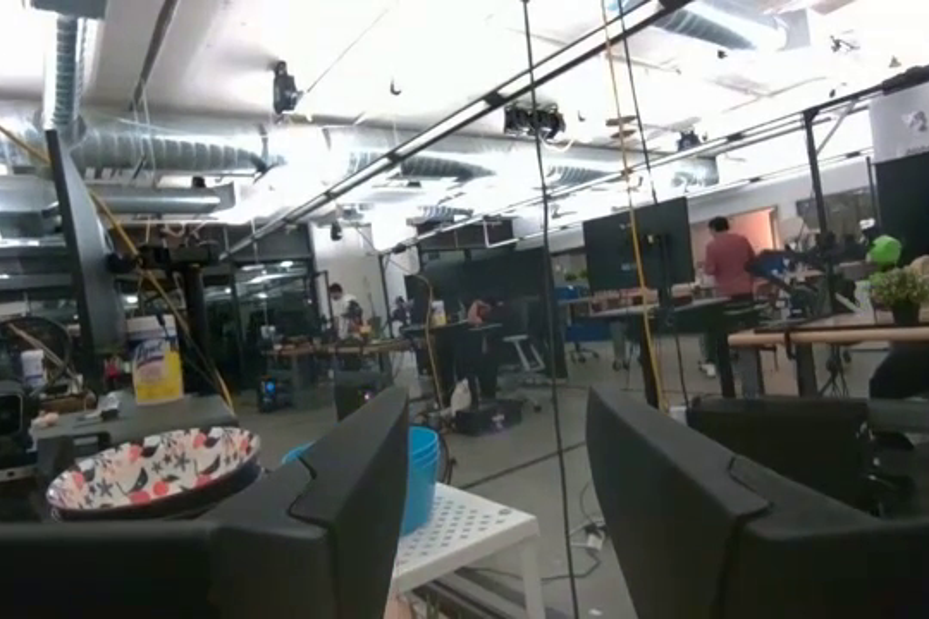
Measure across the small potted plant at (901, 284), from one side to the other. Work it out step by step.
Actual span ~ 16.9 cm
Opposite edges: (889, 310), (909, 270)
Apparent span = sqrt((909 - 889)**2 + (310 - 270)**2) = 45 px
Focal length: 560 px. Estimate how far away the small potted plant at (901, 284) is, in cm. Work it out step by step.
Distance = focal length * actual span / apparent span = 560 * 16.9 / 45 = 210.3 cm
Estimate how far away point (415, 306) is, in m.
5.636
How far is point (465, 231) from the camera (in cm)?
566.3
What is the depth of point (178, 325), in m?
1.436
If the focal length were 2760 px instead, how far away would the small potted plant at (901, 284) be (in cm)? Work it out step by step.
Distance = focal length * actual span / apparent span = 2760 * 16.9 / 45 = 1036.5 cm
